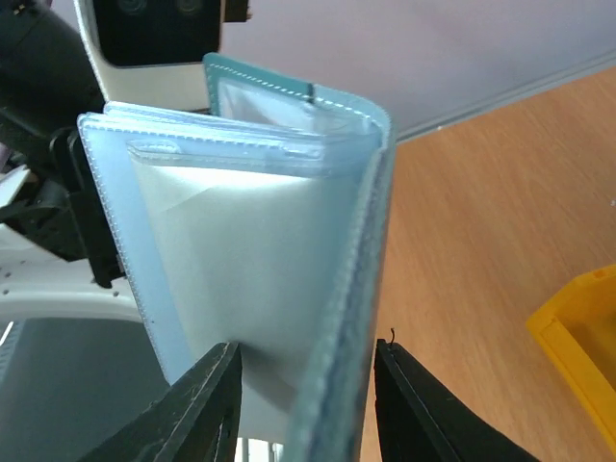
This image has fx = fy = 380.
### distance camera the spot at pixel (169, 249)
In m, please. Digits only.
0.097

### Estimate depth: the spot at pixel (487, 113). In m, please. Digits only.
0.535

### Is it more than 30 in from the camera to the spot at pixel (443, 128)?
Nope

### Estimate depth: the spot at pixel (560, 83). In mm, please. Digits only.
530

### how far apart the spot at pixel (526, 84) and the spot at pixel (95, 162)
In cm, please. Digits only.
66.5

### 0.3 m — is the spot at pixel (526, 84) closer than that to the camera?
Nope

